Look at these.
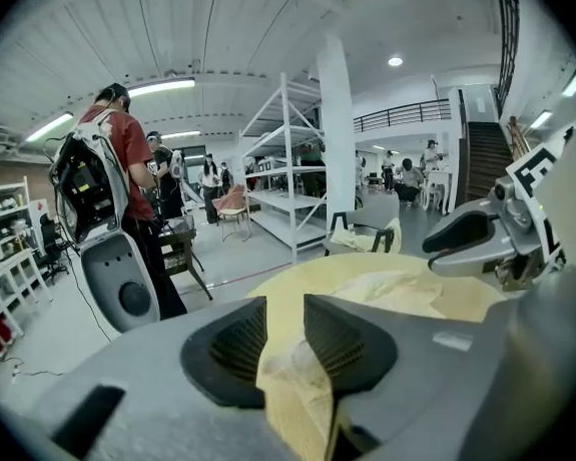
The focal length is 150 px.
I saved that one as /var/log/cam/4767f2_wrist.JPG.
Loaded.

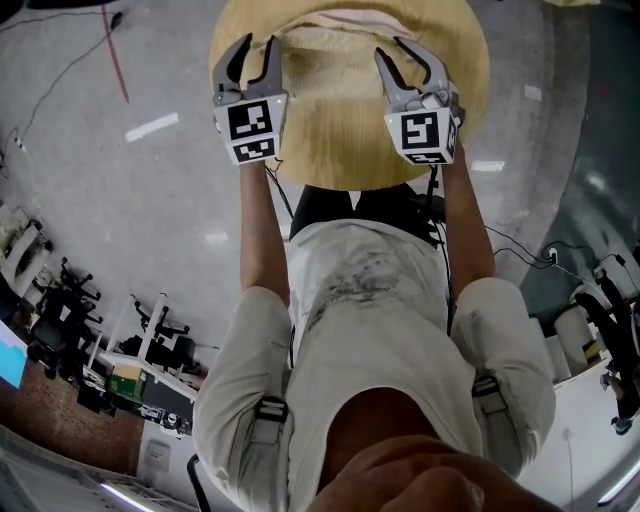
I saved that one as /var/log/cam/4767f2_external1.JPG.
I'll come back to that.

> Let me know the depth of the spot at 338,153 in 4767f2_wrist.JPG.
approx. 1.42 m
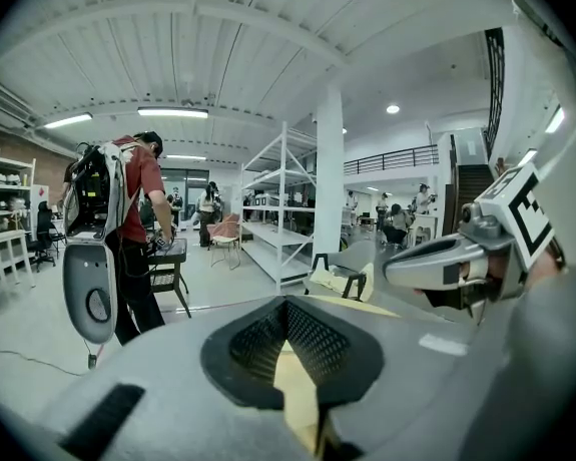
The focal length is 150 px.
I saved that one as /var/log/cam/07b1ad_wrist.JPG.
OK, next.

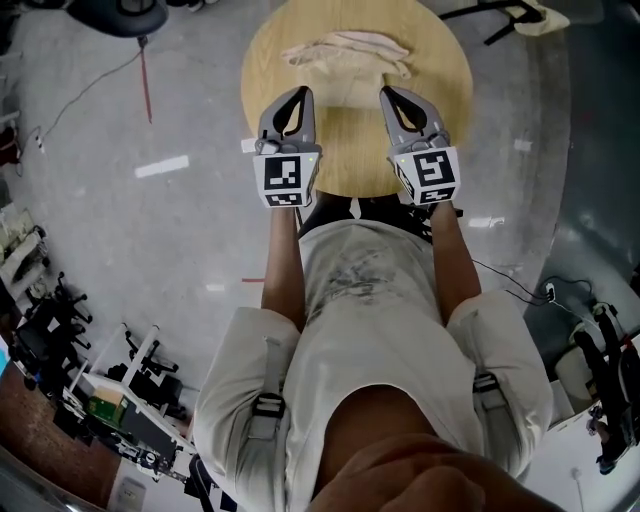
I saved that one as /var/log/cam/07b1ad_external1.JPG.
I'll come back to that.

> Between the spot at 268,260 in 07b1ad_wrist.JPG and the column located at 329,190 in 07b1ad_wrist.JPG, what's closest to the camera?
the column located at 329,190 in 07b1ad_wrist.JPG
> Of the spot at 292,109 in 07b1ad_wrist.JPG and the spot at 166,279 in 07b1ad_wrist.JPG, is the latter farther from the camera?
no
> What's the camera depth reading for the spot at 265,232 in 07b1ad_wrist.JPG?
approx. 2.43 m
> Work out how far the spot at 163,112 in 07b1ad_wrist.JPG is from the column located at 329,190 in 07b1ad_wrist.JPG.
approx. 2.79 m
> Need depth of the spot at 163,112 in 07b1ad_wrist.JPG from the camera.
approx. 1.53 m
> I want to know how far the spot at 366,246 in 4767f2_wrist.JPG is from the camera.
approx. 0.93 m
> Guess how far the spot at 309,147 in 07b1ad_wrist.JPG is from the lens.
approx. 1.96 m
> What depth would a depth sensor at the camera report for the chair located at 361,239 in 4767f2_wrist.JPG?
approx. 0.99 m
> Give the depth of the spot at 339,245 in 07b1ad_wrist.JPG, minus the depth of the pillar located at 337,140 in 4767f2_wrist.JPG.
0.43 m
